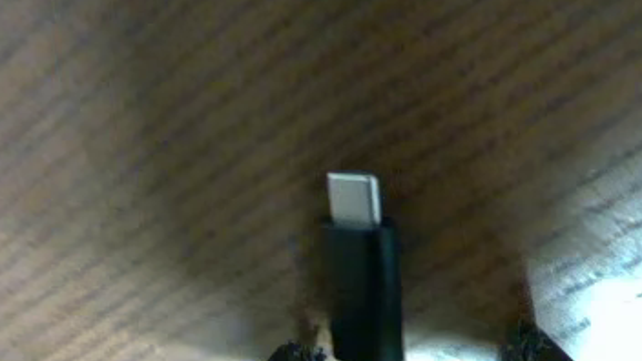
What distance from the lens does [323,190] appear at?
9.0 cm

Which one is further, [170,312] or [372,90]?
[170,312]

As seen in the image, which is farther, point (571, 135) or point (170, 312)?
point (170, 312)

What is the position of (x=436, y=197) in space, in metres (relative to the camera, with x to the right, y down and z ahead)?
(0.017, 0.003, 0.087)

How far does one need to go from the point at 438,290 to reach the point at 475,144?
0.024 metres

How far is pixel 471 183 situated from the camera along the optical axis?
8.5cm

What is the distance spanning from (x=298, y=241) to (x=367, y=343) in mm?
19

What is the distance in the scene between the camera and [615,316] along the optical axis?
87 mm

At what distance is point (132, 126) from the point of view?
0.305 ft

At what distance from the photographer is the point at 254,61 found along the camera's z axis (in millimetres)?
85

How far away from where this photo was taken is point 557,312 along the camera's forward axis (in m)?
0.089

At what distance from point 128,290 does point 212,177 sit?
0.027 m

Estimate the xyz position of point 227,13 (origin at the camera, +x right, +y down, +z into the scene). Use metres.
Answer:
(-0.013, -0.023, 0.084)

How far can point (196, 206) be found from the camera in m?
0.095

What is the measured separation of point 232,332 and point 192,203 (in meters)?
0.024

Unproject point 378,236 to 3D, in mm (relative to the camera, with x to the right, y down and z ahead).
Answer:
(8, 8, 84)

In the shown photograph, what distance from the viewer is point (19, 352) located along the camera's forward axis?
114 mm

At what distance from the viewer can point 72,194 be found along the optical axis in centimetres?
9.9

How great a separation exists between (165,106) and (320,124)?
23 mm
